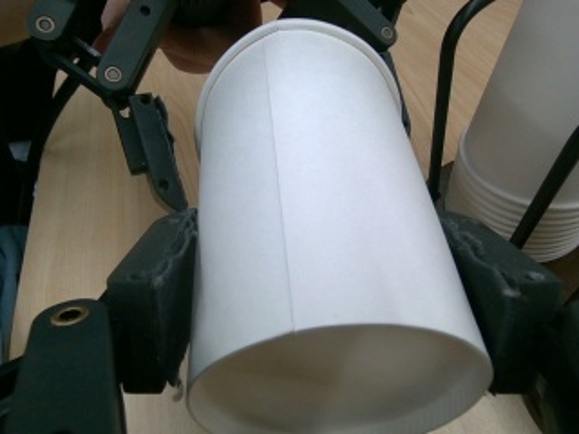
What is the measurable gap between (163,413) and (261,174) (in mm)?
182

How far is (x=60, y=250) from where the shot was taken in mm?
289

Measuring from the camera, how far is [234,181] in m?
0.081

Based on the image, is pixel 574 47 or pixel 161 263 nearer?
pixel 161 263

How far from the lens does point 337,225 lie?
6.7 centimetres

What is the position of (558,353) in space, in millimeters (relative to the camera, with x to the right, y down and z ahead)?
(42, 21, 62)

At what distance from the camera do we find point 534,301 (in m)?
0.065

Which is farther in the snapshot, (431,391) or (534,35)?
(534,35)

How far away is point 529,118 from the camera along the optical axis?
163 millimetres

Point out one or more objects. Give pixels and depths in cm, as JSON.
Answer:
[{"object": "cup", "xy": [324, 225], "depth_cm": 6.7}]

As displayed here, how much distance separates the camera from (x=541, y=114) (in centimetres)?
15.8

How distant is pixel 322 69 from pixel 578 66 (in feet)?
0.349

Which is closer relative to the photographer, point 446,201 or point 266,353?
point 266,353

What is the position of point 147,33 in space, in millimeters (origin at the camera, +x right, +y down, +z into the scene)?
(-47, -61, 128)

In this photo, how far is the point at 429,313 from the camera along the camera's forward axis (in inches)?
2.42

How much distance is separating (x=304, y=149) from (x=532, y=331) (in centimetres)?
5.2

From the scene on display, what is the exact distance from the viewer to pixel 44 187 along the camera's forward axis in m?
0.338
